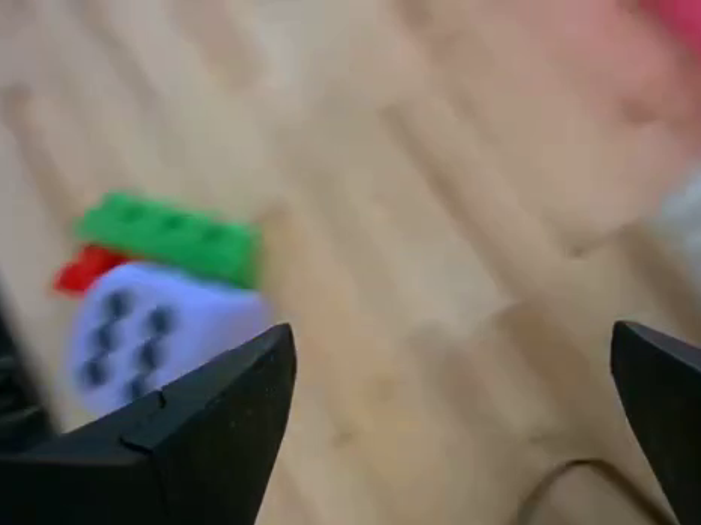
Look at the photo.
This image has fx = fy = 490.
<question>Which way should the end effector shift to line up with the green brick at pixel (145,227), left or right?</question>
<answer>Left.</answer>
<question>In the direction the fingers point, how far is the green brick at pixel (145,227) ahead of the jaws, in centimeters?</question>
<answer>21.6 centimeters.</answer>
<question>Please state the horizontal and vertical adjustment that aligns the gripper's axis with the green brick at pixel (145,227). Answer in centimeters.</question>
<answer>Left: 19.3 centimeters, down: 3.2 centimeters.</answer>
